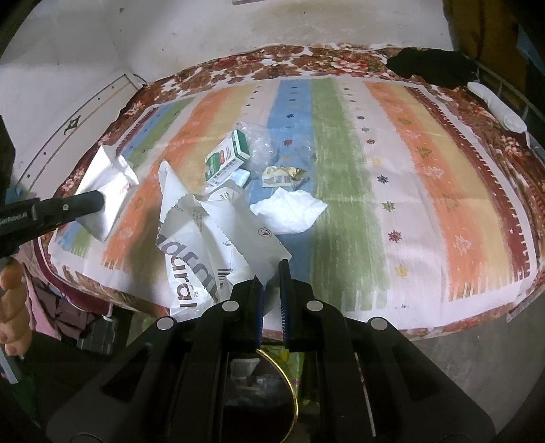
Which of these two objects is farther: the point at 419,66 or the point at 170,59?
the point at 170,59

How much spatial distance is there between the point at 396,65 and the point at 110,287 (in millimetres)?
1335

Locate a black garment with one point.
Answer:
(429, 65)

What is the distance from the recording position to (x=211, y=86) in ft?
2.753

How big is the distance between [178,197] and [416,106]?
2.460 ft

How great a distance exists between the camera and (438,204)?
28.5 centimetres

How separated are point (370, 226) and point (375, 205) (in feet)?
0.144

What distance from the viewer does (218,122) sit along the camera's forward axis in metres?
0.585

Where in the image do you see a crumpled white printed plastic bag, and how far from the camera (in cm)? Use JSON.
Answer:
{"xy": [204, 245], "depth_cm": 11.2}

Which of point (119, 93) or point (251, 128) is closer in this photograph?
point (251, 128)

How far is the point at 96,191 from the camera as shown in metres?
0.136

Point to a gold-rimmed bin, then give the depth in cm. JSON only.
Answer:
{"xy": [269, 392], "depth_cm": 34.2}

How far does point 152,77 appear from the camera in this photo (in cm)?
105.6

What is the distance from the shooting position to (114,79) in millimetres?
879

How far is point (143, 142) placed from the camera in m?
0.639

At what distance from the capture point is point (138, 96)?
3.258ft

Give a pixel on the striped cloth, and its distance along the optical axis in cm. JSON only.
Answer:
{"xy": [409, 170], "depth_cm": 34.5}

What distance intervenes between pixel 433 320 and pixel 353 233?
0.641 ft

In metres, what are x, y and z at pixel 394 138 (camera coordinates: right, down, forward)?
(0.294, -0.182, 0.408)

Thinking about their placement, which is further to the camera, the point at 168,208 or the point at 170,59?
the point at 170,59

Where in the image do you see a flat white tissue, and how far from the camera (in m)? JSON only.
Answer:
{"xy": [290, 213], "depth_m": 0.322}

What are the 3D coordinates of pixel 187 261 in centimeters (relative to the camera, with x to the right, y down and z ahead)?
(-4.6, 2.5, 10.8)

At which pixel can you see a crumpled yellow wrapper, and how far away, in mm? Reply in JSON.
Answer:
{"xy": [281, 174], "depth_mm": 356}
